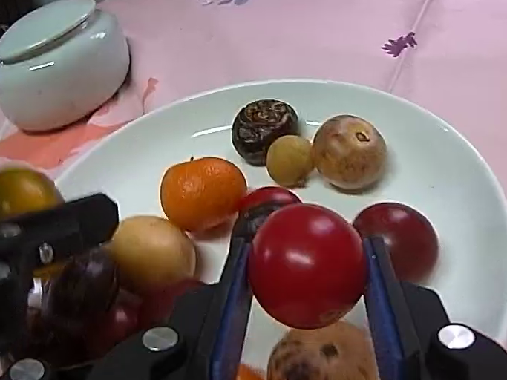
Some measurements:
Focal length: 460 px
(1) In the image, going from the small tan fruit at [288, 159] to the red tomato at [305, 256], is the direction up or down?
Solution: down
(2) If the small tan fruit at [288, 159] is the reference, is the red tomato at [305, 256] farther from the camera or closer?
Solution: closer
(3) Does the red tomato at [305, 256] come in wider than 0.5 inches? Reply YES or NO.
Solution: YES
